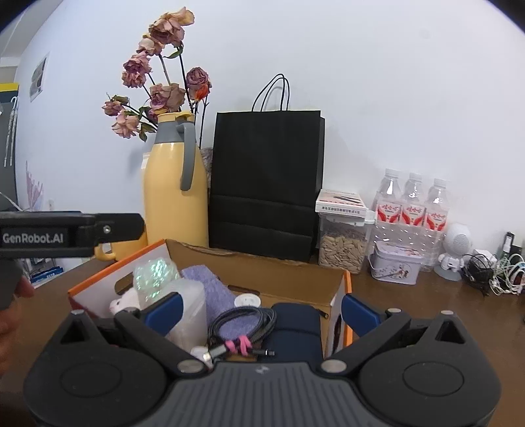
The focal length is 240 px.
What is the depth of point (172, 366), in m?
0.055
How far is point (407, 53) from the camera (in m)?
0.402
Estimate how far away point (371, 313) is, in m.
0.100
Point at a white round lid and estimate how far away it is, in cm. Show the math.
Position in the image: (245, 300)
Opposite edges: (234, 300), (260, 300)
Apparent span = 260 - 234 = 26 px
Actual span ~ 4.0 cm
Depth = focal length * actual span / apparent span = 240 * 4.0 / 26 = 36.9 cm
